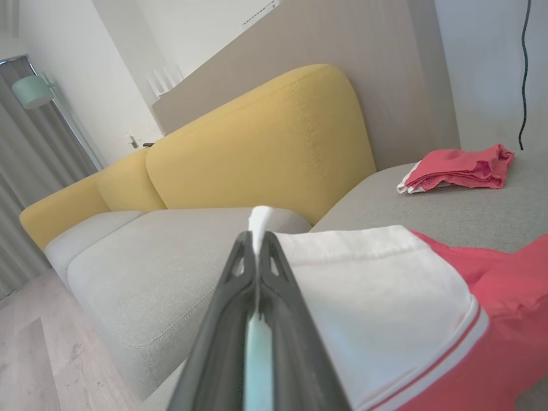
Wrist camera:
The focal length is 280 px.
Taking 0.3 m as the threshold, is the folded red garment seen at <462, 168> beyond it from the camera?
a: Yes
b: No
a

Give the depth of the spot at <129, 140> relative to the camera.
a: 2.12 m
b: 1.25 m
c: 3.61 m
a

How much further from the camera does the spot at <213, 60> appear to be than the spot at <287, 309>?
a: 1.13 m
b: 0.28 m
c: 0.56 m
a

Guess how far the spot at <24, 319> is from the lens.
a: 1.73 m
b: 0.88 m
a

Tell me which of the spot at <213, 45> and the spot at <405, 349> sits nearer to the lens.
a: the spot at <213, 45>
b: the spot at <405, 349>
b

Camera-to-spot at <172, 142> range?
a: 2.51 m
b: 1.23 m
b

